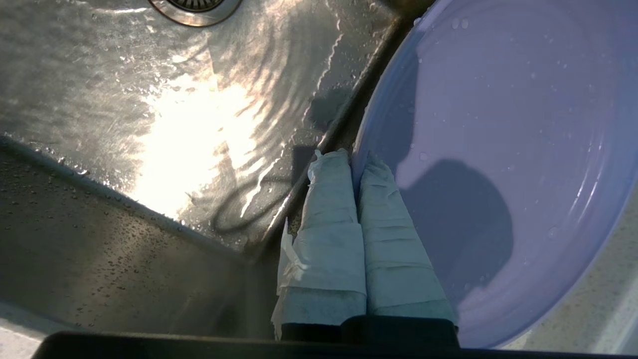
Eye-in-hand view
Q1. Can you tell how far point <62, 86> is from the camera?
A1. ~35.8 centimeters.

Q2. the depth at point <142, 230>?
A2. ~35.2 centimeters.

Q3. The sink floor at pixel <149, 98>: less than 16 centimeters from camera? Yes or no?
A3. No.

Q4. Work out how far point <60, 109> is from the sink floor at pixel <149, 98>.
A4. ~9.5 centimeters.

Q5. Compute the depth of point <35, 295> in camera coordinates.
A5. ~20.0 centimeters.

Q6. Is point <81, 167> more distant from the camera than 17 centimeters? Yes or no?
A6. Yes.

